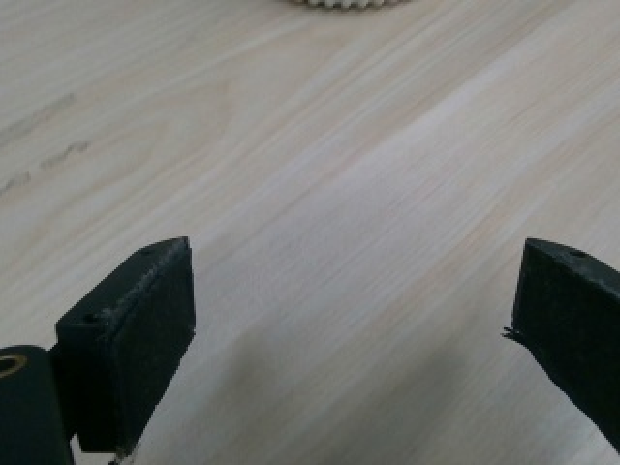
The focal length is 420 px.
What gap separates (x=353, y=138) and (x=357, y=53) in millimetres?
45

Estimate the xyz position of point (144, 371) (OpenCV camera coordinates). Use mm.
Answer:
(-29, 24, 73)

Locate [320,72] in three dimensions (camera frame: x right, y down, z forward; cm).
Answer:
(0.4, -6.5, 17.0)

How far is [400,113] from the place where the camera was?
0.520ft

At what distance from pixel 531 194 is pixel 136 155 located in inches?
5.53

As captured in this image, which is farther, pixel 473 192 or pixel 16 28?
pixel 16 28

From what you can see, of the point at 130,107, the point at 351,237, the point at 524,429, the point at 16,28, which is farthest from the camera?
the point at 16,28

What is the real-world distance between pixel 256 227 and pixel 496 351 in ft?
0.268

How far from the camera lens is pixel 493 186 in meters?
0.142

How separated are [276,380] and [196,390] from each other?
0.072 ft

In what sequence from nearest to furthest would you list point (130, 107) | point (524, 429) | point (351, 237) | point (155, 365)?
1. point (155, 365)
2. point (524, 429)
3. point (351, 237)
4. point (130, 107)

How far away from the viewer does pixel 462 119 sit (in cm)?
15.6

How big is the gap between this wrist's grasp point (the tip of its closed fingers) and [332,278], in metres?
0.020

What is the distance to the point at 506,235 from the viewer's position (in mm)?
134

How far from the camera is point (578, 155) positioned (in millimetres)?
146

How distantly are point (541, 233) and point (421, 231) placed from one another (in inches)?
1.52

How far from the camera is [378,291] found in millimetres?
127

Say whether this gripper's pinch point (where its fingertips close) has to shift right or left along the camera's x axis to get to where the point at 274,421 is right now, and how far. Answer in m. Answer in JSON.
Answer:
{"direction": "left", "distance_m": 0.022}

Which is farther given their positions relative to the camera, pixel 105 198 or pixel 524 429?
pixel 105 198

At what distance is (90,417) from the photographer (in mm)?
67

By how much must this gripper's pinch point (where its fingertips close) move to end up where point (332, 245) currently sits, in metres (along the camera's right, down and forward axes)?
(-0.005, -0.002, 0.022)

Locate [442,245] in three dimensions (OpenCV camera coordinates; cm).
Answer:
(4.2, 0.4, 13.3)

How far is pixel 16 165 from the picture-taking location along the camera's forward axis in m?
0.155

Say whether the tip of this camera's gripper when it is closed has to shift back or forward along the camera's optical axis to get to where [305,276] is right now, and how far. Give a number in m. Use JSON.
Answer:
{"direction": "forward", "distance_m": 0.018}

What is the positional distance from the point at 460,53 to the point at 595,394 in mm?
143

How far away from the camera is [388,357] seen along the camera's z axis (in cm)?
11.8
